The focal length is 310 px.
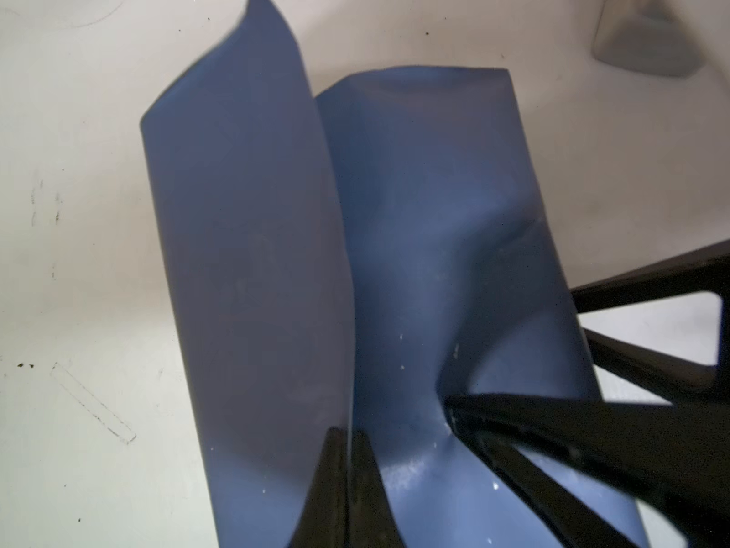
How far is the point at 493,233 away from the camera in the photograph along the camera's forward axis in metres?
0.114

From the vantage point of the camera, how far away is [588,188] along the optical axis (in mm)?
173

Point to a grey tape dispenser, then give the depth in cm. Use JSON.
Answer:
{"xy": [641, 43], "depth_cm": 15.5}

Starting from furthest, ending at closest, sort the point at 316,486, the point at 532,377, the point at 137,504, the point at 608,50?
1. the point at 137,504
2. the point at 608,50
3. the point at 532,377
4. the point at 316,486

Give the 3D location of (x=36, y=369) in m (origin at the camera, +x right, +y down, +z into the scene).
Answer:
(-0.268, 0.072, 0.233)

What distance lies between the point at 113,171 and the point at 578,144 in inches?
12.33

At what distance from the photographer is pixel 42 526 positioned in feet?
0.764

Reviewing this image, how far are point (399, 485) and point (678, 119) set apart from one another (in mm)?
217

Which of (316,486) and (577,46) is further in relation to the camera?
(577,46)

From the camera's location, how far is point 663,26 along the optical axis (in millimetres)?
146

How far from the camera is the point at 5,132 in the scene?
0.239 m

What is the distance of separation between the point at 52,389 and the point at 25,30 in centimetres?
27.6

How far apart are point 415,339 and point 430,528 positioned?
61 mm

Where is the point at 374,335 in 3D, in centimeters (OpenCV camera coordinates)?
(0.3, 2.2, 11.5)

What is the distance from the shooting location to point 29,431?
0.769ft

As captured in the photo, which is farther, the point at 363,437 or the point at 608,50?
the point at 608,50

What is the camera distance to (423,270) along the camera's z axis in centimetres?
11.3

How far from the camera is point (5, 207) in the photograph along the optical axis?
0.783 feet
